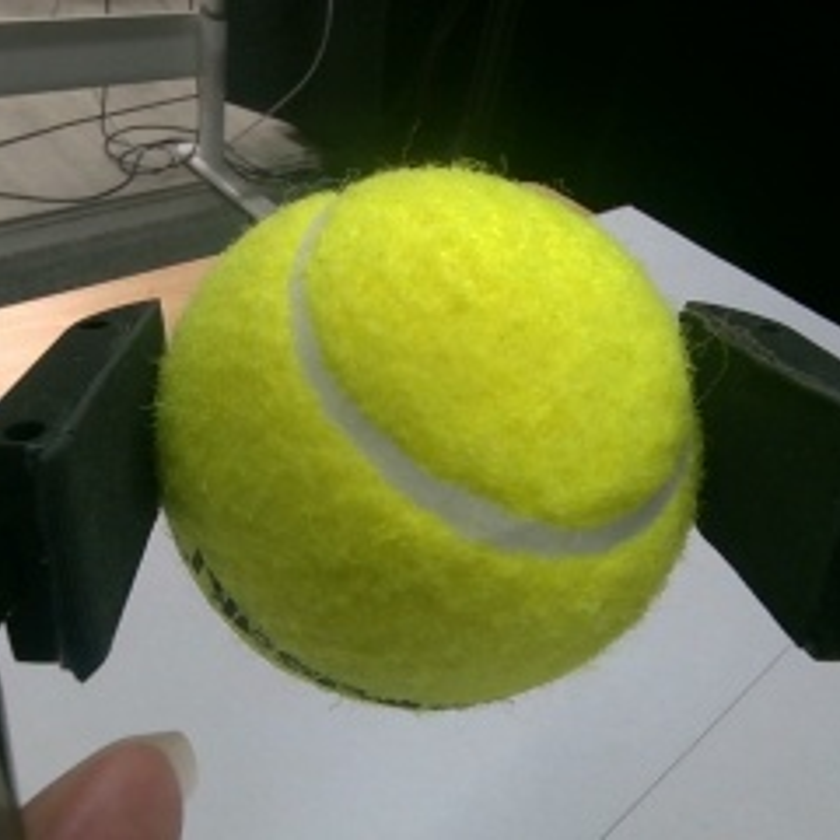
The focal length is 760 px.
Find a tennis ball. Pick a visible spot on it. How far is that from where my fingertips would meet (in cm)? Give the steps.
Where the fingertips would meet: pixel (404, 387), depth: about 10.8 cm
Tennis ball: pixel (428, 428), depth: about 6.4 cm
Forward = object depth - fingertip depth = 6.4 - 10.8 = -4.4 cm
Right of the fingertips: about 0.0 cm
Down from the fingertips: about 0.5 cm
Distance = sqrt(forward^2 + right^2 + down^2) = sqrt((-4.4)^2 + 0.0^2 + 0.5^2) = 4.4 cm
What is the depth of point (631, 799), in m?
0.26
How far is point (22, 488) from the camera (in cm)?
7.1
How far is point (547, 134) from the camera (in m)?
1.51
